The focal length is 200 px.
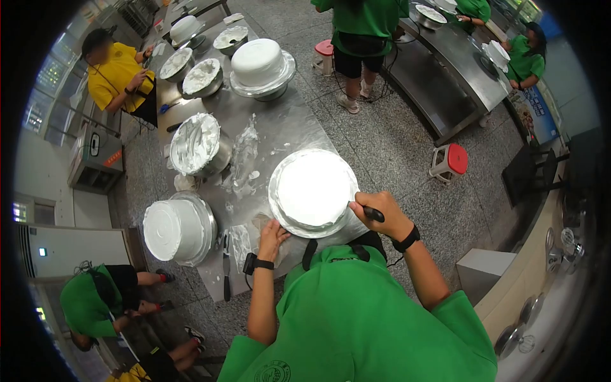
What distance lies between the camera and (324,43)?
1.398 metres

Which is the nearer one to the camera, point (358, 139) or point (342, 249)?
point (342, 249)

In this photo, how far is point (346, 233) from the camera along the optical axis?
0.733 metres

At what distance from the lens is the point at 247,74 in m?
0.609

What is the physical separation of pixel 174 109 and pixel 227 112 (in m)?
0.379

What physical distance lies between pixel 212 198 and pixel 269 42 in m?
0.663

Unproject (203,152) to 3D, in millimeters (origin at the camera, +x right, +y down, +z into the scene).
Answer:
(-356, -139, 569)

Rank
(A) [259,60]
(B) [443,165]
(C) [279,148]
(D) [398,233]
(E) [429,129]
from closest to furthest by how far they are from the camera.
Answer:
(D) [398,233]
(A) [259,60]
(C) [279,148]
(B) [443,165]
(E) [429,129]

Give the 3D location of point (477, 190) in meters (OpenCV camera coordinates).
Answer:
(1.575, -0.035, 1.350)

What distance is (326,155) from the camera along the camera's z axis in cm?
61.4

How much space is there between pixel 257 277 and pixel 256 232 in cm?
23.5

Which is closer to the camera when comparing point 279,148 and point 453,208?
point 279,148

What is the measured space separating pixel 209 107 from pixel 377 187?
1.267 meters

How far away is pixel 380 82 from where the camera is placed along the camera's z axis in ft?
4.984

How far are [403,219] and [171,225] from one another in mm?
644

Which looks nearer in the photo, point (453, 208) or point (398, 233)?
point (398, 233)

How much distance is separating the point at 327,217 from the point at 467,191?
163.4cm

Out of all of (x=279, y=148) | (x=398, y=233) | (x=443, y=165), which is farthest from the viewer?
(x=443, y=165)

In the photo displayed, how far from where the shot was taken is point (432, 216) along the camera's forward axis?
4.572 ft

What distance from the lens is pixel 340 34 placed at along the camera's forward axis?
2.513 ft

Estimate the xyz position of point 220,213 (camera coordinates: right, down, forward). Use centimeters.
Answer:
(-37.3, 7.9, 73.7)

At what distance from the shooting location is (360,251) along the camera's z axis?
0.573 meters

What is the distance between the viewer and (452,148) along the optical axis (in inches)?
46.91
